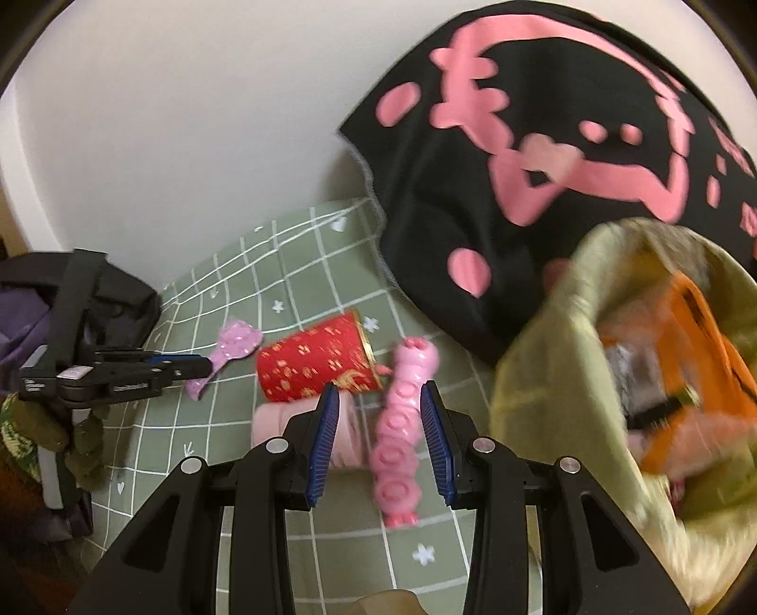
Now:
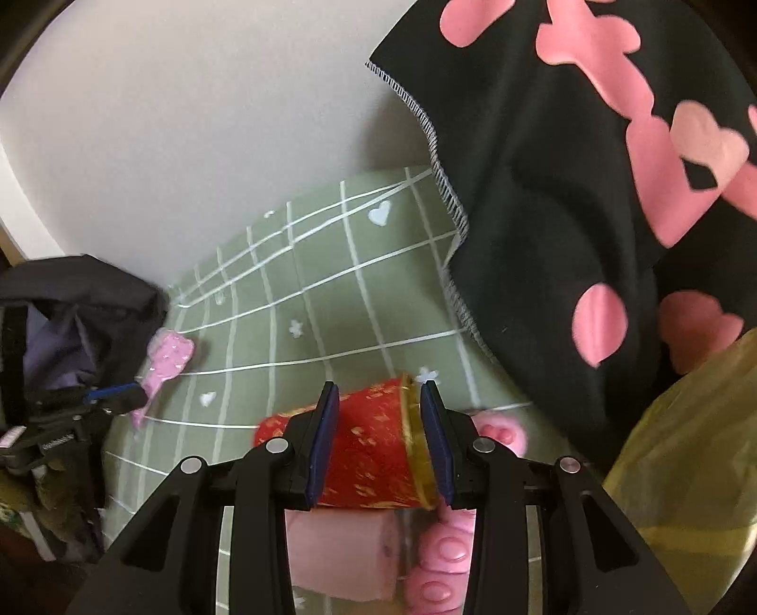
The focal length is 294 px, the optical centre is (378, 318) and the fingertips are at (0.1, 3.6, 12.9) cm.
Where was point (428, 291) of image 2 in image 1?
[369, 268]
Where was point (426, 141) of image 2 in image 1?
[365, 179]
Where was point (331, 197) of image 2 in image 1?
[305, 217]
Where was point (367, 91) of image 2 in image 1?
[330, 148]
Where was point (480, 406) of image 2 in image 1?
[406, 337]
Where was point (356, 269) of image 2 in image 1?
[322, 259]
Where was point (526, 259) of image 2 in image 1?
[421, 238]
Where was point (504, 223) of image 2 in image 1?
[409, 220]
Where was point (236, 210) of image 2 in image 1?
[229, 226]
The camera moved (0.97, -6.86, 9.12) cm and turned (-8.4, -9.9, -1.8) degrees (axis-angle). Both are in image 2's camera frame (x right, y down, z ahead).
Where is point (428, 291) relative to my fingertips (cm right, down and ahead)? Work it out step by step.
In image 1: (369, 268)
Lens distortion: small
With the camera's turn undone = (369, 268) rotated by (8.4, 9.9, 1.8) degrees = (423, 222)
Shift in y = 222 − 291 = -69 px
Pixels from centre = 222 − 318 = -96 px
Depth = (focal length × move down − pixels from centre × move ahead) / shift = (294 × (-6.86) − (-96) × 9.12) / (-69) = (-2016.84 − (-875.52)) / (-69) = -1141.32 / (-69) = 16.5 cm
Right of the camera = (x − centre x) × depth / focal length = (428 − 378) × 16.5 / 294 = 2.8 cm
Down from the camera = (y − centre y) × depth / focal length = (291 − 318) × 16.5 / 294 = -1.5 cm
From the fingertips = (right, down, depth) − fingertips = (2.8, -1.5, 16.5) − (0.1, 3.6, 12.9) = (2.7, -5.1, 3.6) cm
Would the fingertips close on that exact spot? no
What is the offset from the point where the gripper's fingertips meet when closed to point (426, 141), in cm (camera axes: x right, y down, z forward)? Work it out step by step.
In image 1: (365, 179)
Lens distortion: too large to triangulate
Depth by eye ≈ 18.9 cm
Right of the camera ≈ 3.6 cm
Down from the camera ≈ -13.2 cm
From the fingertips = (right, down, depth) − fingertips = (3.6, -13.2, 18.9) − (0.1, 3.6, 12.9) = (3.5, -16.8, 6.0) cm
Would the fingertips close on that exact spot? no
